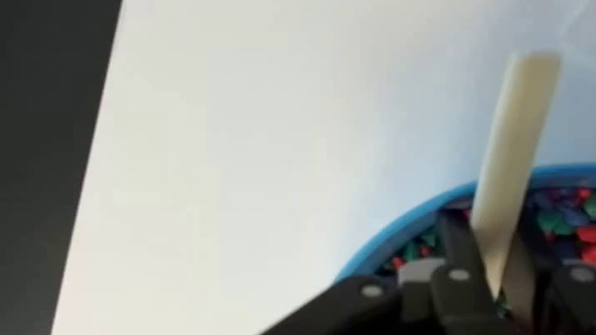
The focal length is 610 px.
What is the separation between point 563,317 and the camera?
11.2cm

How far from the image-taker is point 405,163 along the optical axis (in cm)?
23.2

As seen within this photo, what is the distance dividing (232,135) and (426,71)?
82 millimetres

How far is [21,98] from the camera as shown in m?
0.316

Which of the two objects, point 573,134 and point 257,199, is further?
point 257,199

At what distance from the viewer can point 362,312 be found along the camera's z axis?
0.365 feet

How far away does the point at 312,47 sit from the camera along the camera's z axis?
9.11 inches

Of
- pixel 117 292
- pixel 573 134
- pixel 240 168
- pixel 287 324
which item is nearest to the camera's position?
pixel 287 324

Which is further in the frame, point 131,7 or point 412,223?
point 131,7

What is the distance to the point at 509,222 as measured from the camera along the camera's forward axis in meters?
0.148

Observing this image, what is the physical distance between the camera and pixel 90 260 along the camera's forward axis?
0.293m

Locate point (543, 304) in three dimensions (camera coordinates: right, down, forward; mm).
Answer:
(54, 30, 128)

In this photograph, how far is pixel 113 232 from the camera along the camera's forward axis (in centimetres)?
28.5

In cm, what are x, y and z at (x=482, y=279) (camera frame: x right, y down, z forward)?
(3.8, 2.3, 12.3)

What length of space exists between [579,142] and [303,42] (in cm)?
10.8

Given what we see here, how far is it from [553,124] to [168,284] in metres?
0.179

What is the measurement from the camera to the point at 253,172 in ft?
0.833

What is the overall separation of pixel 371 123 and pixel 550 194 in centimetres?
7.5

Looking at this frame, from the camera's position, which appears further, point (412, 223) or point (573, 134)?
point (573, 134)

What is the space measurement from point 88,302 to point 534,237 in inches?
8.90

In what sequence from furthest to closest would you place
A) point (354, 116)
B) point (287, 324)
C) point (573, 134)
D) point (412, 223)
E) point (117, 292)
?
point (117, 292) > point (354, 116) > point (573, 134) > point (412, 223) > point (287, 324)

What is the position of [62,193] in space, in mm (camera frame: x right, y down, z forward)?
(-116, 13, 320)

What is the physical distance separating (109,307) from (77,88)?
0.105 meters
